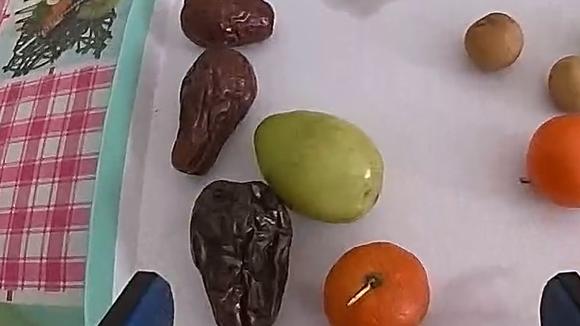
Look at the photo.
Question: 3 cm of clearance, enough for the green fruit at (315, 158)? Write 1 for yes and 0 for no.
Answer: 0

